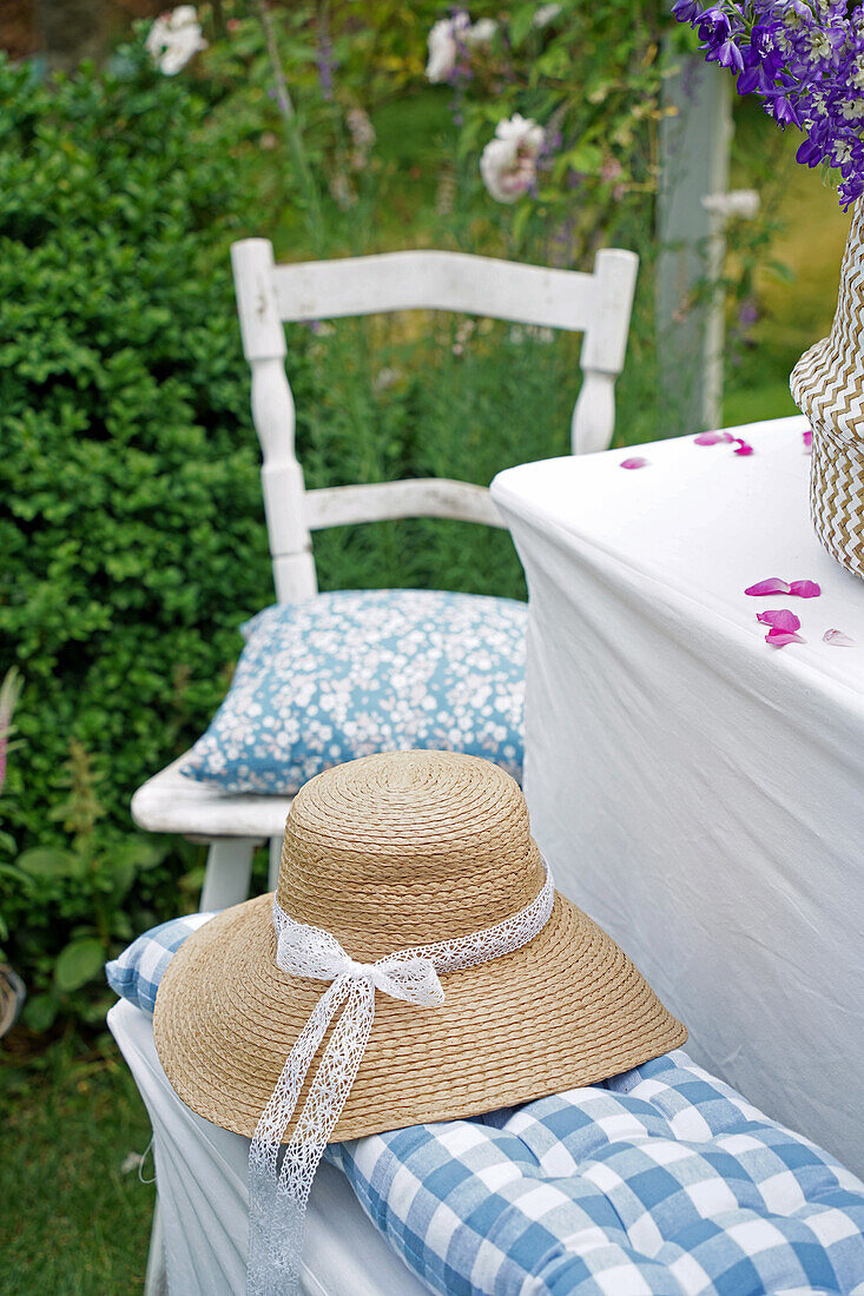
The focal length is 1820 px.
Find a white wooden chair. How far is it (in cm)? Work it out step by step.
Location: (387, 497)
Endpoints: (169, 830), (480, 259)
Span in the image = sqrt((480 - 169)**2 + (830 - 259)**2) = 650 px
Real span ~ 74.4 cm
Distance = focal length * real span / span in the image = 1820 * 74.4 / 650 = 208.3 cm
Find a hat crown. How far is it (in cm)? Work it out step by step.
Location: (407, 851)
Endpoints: (279, 871), (528, 834)
Span in the image = sqrt((528 - 279)**2 + (871 - 834)**2) = 252 px
Real span ~ 17.3 cm
Distance = focal length * real span / span in the image = 1820 * 17.3 / 252 = 124.9 cm
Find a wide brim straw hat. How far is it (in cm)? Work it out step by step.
Location: (388, 904)
Endpoints: (166, 973), (618, 946)
Span in the image = sqrt((618 - 166)**2 + (973 - 946)**2) = 453 px
Real span ~ 31.0 cm
Distance = focal length * real span / span in the image = 1820 * 31.0 / 453 = 124.5 cm
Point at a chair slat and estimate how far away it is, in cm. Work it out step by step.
Location: (437, 288)
Endpoints: (276, 283), (595, 293)
Span in the image = sqrt((595 - 276)**2 + (293 - 283)**2) = 319 px
Real span ~ 37.0 cm
Distance = focal length * real span / span in the image = 1820 * 37.0 / 319 = 211.1 cm
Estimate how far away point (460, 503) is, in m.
2.177
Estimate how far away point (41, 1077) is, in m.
2.245
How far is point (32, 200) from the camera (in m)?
2.229
